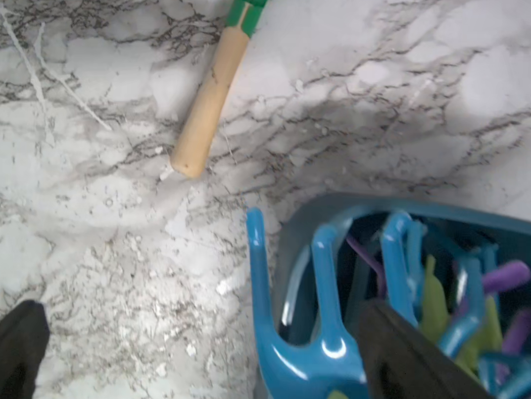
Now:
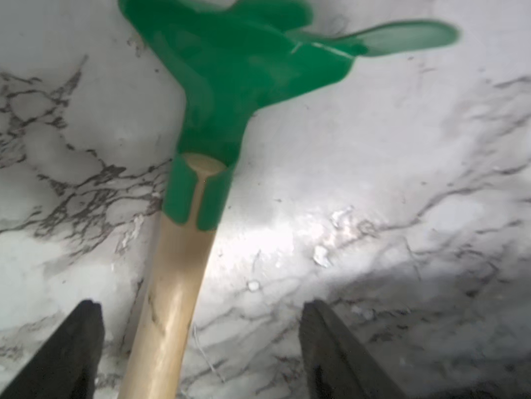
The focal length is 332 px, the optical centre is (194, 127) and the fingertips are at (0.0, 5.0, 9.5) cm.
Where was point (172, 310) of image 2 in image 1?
[224, 71]
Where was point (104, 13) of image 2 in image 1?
out of view
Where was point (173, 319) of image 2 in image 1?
[224, 76]
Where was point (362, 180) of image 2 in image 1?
[322, 43]
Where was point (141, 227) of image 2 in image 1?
[206, 50]
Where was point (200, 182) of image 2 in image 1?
[245, 6]
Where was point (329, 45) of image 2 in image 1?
out of view
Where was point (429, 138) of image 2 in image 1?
[357, 26]
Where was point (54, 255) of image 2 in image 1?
[158, 59]
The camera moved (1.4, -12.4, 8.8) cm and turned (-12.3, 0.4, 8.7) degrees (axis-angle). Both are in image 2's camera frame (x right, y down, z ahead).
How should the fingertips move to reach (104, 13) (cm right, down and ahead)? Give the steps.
Match in image 1: out of view, so can't triangulate
Estimated depth ≈ 9.4 cm
Right of the camera ≈ -2.6 cm
Down from the camera ≈ -3.0 cm
Offset = (right, down, depth) - fingertips = (-2.6, -3.0, 9.4) - (0.0, 5.0, 9.5) = (-2.6, -8.0, -0.1) cm
If I closed now, would that point be between the fingertips? no
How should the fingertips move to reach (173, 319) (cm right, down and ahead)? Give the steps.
Match in image 1: (224, 76)
Lens distortion: small
With the camera's turn undone = (224, 76) rotated by (12.3, -0.4, -8.7) degrees = (209, -4)
Shift in y = -4 - 319 = -323 px
Pixels from centre = -4 - 127 = -131 px
Depth = (focal length * move down - pixels from centre * move ahead) / shift = (332 * (-12.4) - (-131) * 8.8) / (-323) = (-4116.8 - (-1152.8)) / (-323) = -2964 / (-323) = 9.2 cm
Right of the camera ≈ -0.6 cm
Down from the camera ≈ 5.0 cm
Offset = (right, down, depth) - fingertips = (-0.6, 5.0, 9.2) - (0.0, 5.0, 9.5) = (-0.6, 0.0, -0.3) cm
If I closed now, would that point be between the fingertips? yes
